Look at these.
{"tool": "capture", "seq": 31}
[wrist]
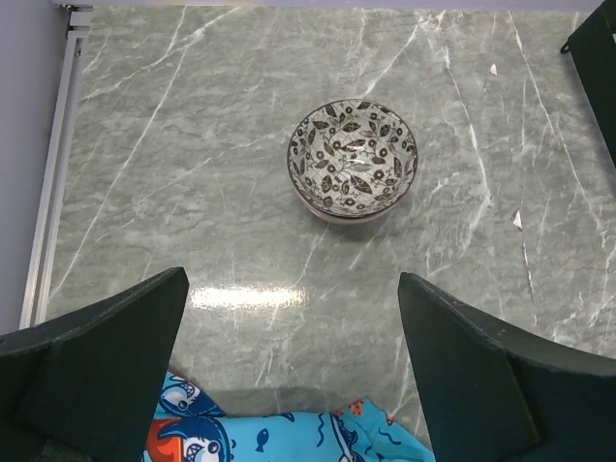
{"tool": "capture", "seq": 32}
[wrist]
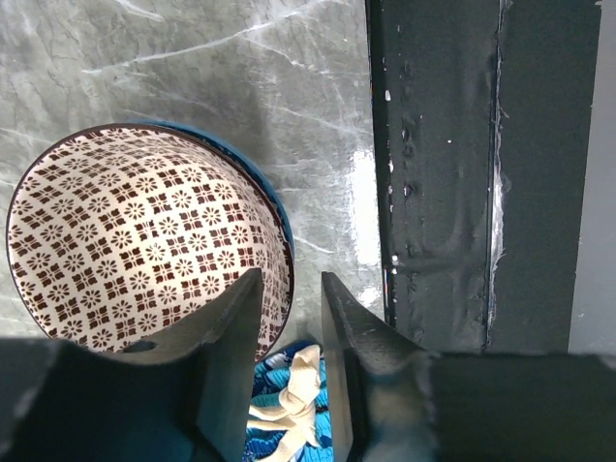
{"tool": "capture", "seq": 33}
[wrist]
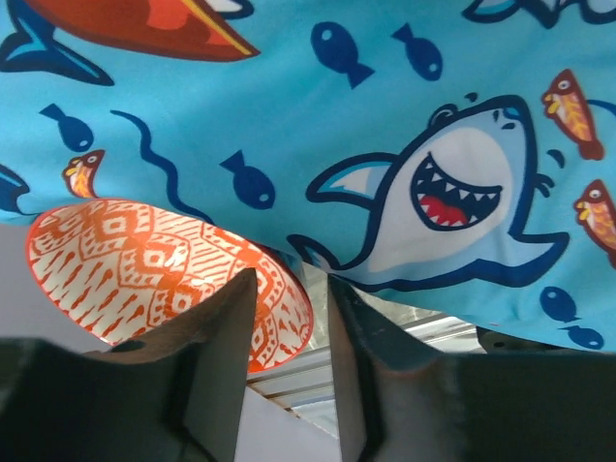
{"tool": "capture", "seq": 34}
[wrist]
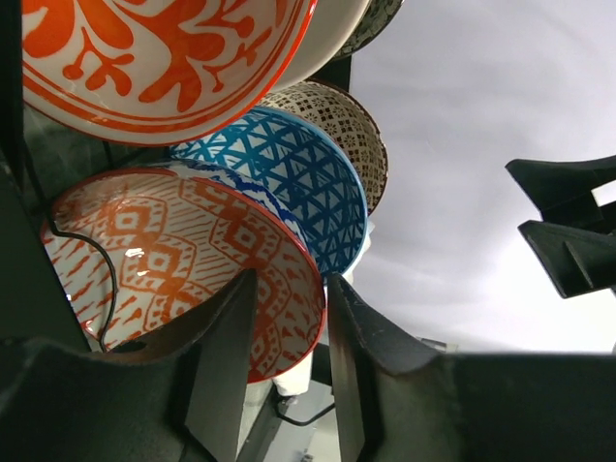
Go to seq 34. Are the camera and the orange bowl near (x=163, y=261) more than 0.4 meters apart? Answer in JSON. {"result": false}
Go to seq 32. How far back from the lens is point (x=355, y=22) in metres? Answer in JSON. {"result_m": 0.196}
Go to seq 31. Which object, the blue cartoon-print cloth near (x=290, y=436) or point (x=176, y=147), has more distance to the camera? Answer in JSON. {"result": "point (x=176, y=147)"}
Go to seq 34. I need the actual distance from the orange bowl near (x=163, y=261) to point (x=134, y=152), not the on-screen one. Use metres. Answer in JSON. {"result_m": 0.057}
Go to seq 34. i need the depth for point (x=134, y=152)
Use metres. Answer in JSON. {"result_m": 0.189}
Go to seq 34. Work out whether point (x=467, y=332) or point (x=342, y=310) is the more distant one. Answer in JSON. {"result": "point (x=467, y=332)"}
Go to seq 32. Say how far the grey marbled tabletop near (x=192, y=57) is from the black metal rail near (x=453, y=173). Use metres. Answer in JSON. {"result_m": 0.157}
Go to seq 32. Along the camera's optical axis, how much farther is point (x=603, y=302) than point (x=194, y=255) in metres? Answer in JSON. {"result_m": 0.052}
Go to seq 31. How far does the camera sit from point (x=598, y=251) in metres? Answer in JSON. {"result_m": 0.414}
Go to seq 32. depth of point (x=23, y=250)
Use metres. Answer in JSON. {"result_m": 0.158}
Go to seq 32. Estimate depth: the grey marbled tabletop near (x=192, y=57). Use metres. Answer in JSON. {"result_m": 0.196}
